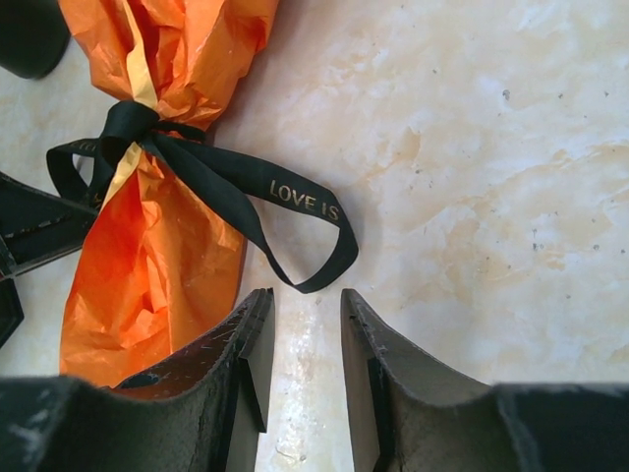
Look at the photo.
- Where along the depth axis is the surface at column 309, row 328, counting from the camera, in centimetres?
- About 25.5 cm.
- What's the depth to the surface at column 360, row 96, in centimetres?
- About 26.9 cm.
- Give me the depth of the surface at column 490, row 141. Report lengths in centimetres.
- About 22.4 cm.
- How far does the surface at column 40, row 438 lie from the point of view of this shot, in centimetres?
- About 3.1 cm.
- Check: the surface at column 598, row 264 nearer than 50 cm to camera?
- Yep.
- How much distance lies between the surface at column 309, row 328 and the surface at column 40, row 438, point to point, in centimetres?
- About 22.8 cm.
